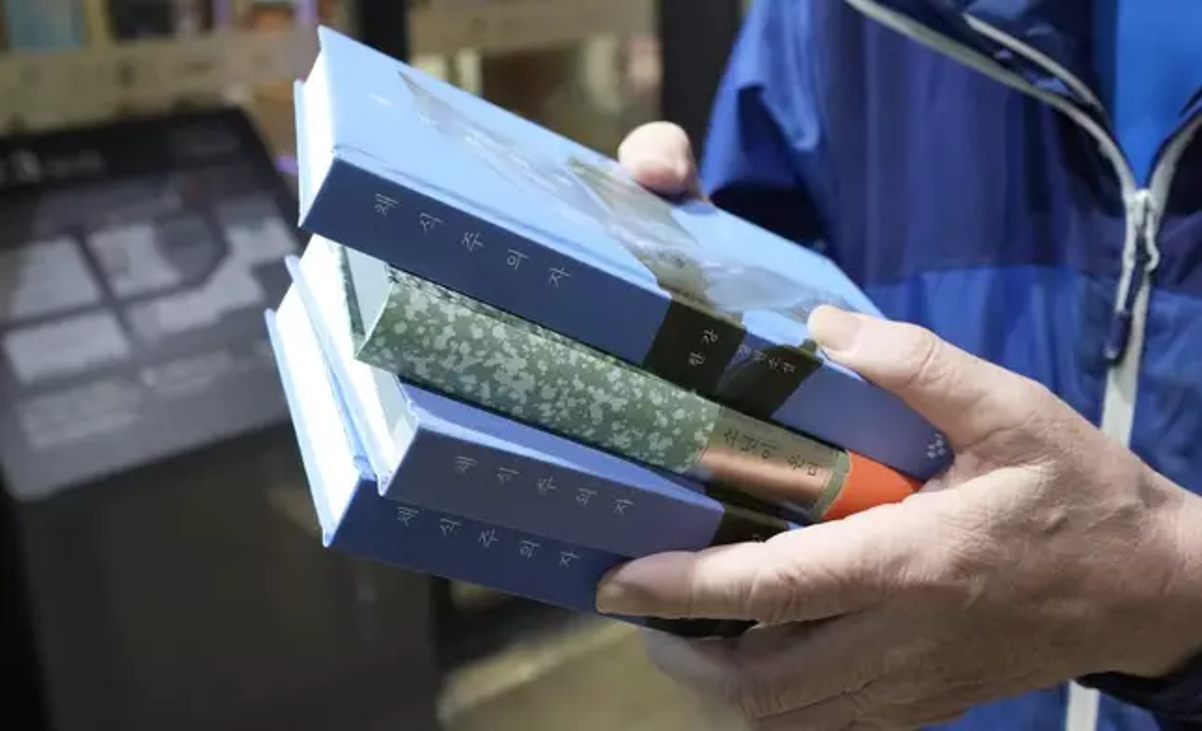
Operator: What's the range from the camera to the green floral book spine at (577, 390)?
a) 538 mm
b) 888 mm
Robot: a
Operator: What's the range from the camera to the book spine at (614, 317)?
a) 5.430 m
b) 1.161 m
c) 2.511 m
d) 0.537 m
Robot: d
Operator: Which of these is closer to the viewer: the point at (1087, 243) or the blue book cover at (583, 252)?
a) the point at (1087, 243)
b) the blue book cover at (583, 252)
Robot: b
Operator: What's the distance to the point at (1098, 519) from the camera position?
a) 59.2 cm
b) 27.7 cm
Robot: a
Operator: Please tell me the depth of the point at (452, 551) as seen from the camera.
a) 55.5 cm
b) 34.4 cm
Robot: a
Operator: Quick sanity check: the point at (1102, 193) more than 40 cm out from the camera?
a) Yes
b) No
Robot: a
